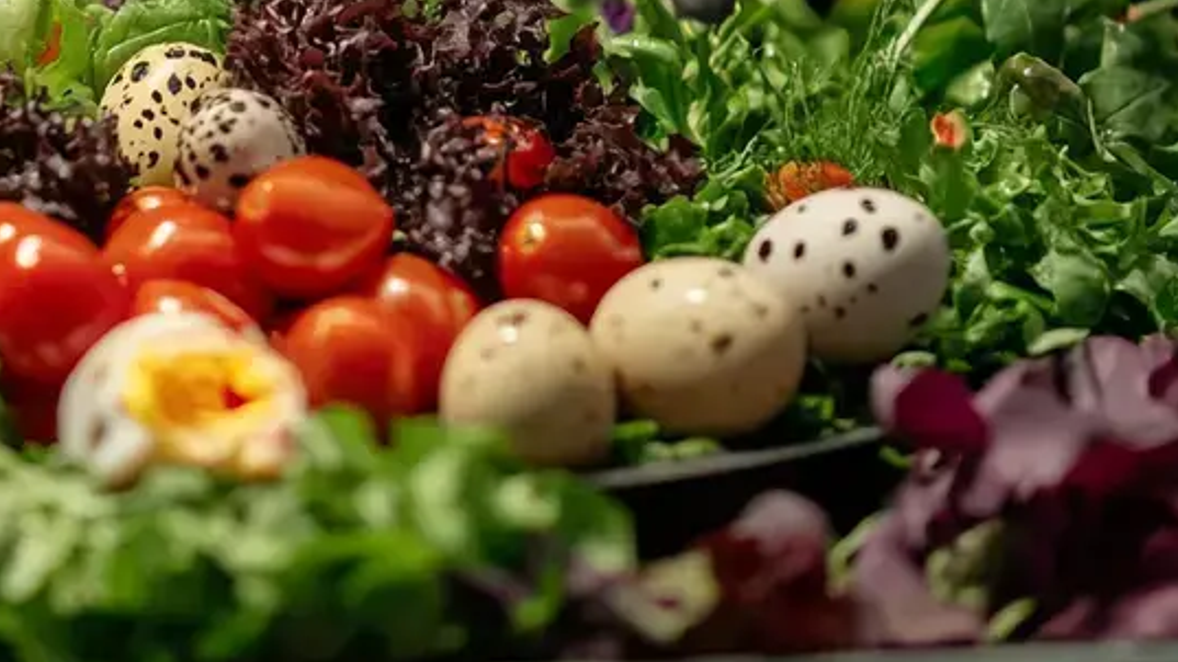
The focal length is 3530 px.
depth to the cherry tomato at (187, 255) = 22.3 in
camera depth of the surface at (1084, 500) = 20.4 in
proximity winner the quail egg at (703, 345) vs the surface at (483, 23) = the quail egg at (703, 345)
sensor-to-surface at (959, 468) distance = 20.6 in
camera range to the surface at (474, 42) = 24.4 in
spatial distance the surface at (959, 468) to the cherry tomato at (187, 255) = 4.9 in
